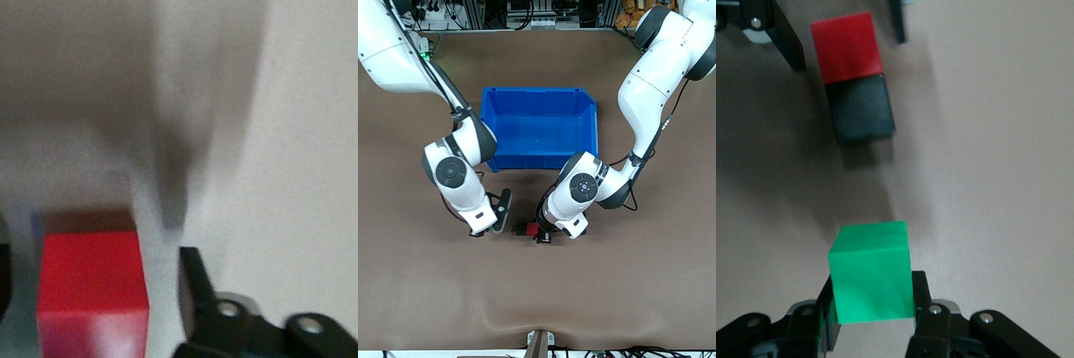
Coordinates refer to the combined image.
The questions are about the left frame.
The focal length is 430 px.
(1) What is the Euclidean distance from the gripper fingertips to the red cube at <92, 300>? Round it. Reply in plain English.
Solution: Measured at the fingertips, my distance to the red cube at <92, 300> is 4 cm.
